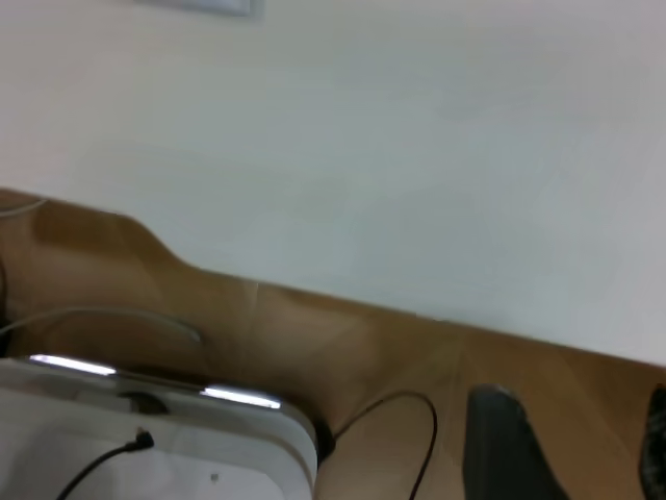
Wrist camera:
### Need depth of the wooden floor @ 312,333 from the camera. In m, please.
1.160 m

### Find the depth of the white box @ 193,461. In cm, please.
68.7 cm

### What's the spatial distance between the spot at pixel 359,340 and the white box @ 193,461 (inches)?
20.4 in

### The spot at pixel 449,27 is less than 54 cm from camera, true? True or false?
true

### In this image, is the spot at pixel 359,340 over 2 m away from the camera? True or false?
false

